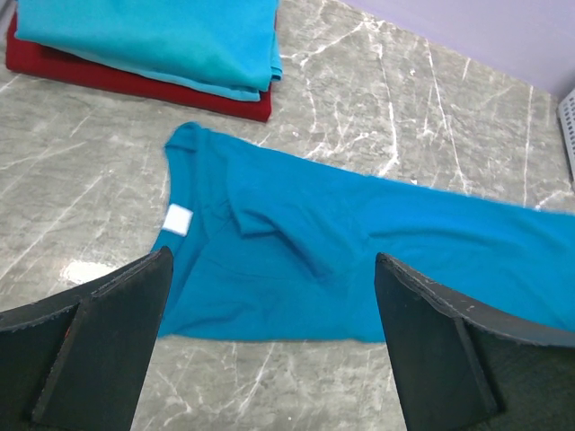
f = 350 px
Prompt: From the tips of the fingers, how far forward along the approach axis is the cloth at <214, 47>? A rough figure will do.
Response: 0.27 m.

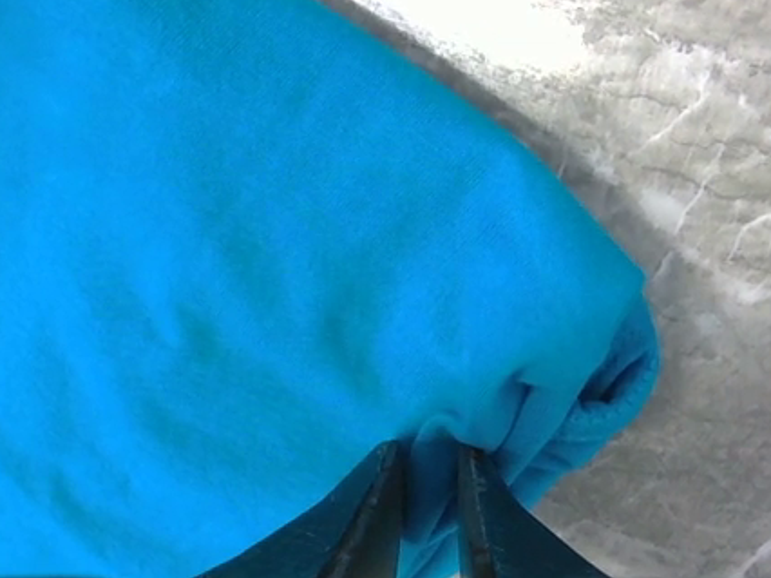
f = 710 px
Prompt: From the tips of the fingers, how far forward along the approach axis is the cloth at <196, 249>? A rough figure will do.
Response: 0.03 m.

